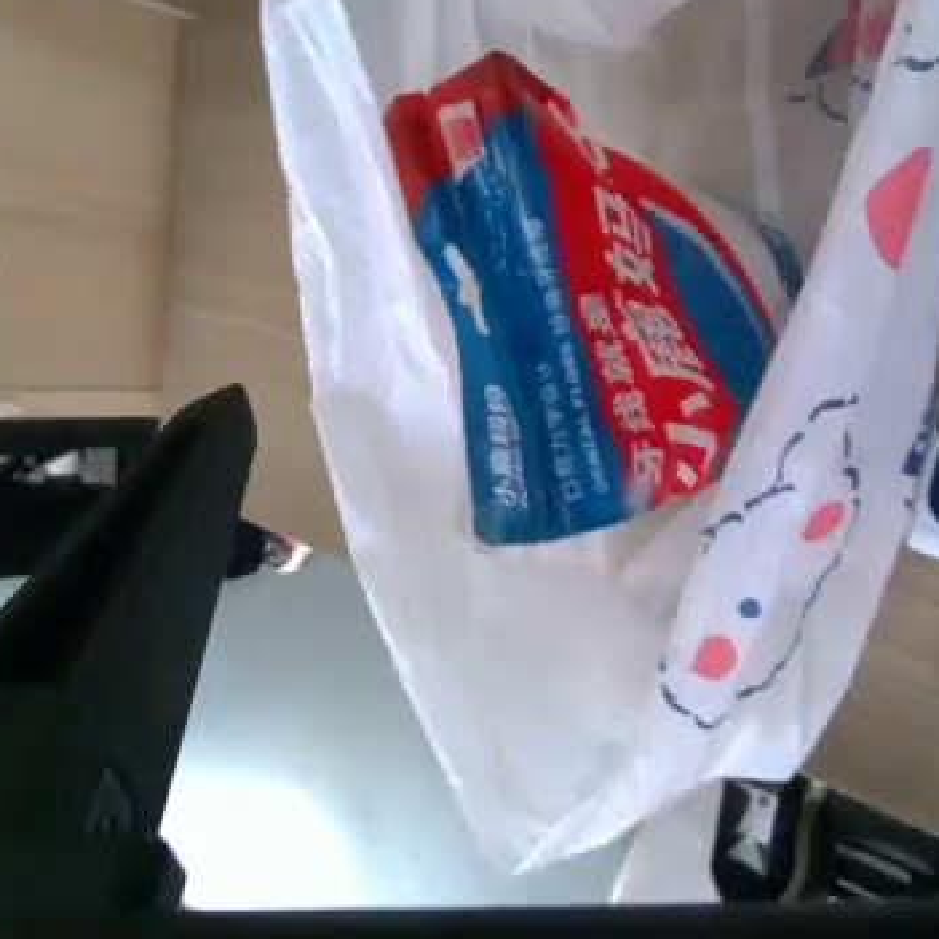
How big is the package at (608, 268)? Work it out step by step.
True span ≈ 13.5 cm
Edges: (573, 109), (660, 504)
Apparent span = √((660 - 573)² + (504 - 109)²) = 404 px
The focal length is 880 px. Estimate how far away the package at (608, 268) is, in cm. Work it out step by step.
Distance = focal length · true span / apparent span = 880 · 13.5 / 404 = 29.4 cm
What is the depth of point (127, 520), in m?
0.095
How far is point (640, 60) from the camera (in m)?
0.340
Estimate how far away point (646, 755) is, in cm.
25.6
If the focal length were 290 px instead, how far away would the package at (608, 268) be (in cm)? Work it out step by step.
Distance = focal length · true span / apparent span = 290 · 13.5 / 404 = 9.7 cm
